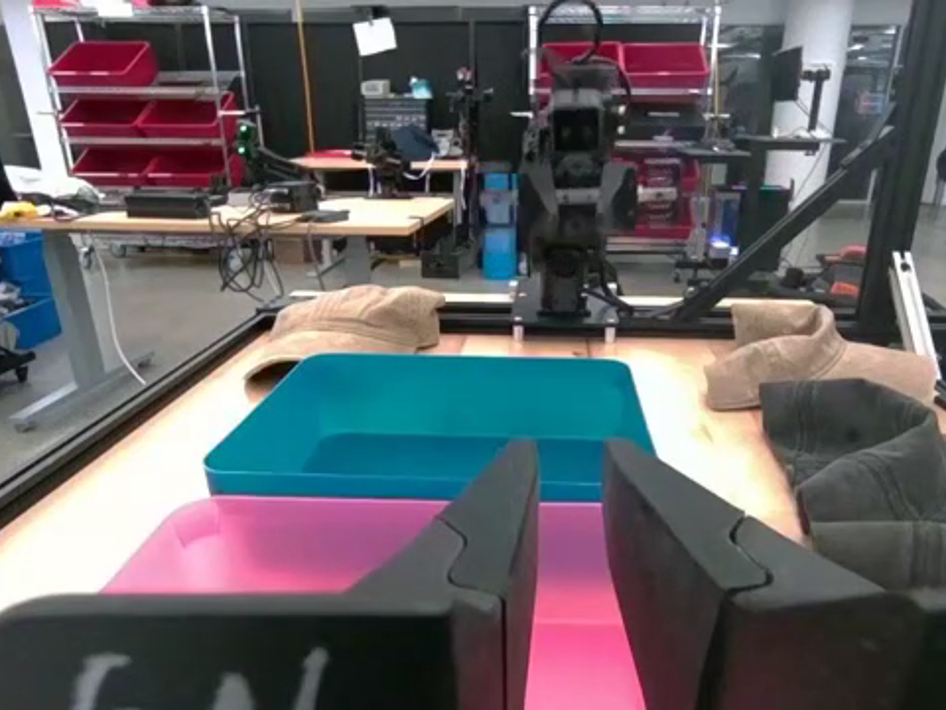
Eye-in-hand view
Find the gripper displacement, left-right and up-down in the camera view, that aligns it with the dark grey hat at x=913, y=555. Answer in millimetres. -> 190 millimeters to the right, then 145 millimeters down
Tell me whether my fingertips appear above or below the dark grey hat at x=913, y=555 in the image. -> above
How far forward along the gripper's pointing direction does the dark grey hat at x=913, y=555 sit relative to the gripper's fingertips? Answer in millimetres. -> 170 millimeters
